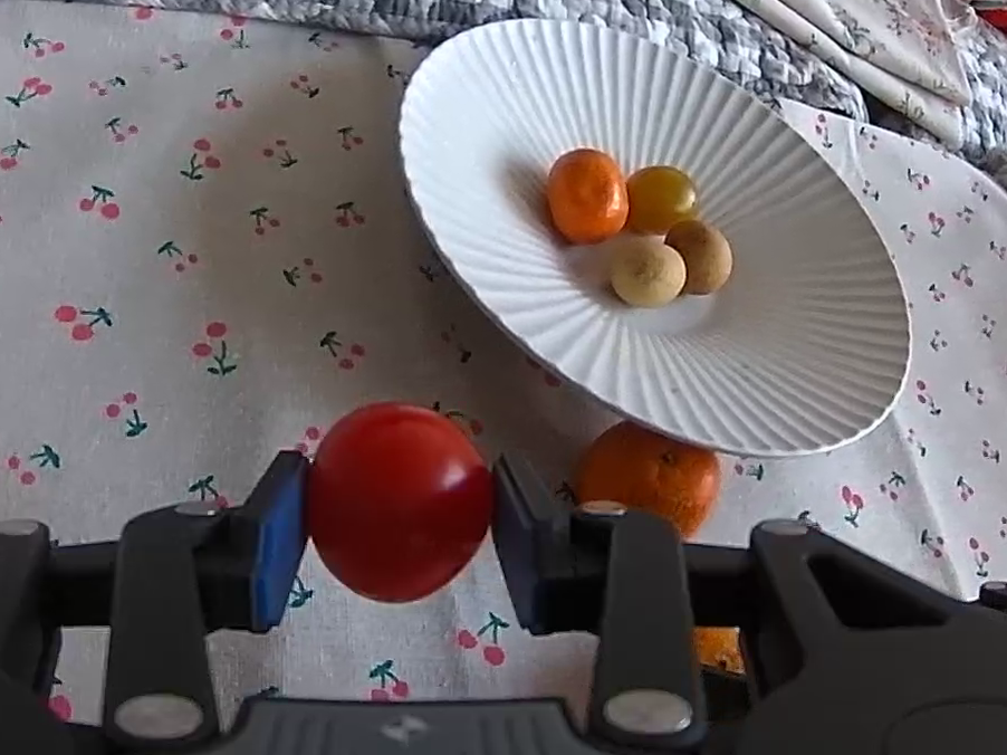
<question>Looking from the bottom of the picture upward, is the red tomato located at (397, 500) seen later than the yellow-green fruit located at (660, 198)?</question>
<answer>no</answer>
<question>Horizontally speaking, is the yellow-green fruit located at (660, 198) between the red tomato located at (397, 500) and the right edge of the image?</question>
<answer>yes</answer>
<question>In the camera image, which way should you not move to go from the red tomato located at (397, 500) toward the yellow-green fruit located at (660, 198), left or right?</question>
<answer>left</answer>
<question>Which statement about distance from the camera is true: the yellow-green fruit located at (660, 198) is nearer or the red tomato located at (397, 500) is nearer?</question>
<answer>the red tomato is nearer</answer>
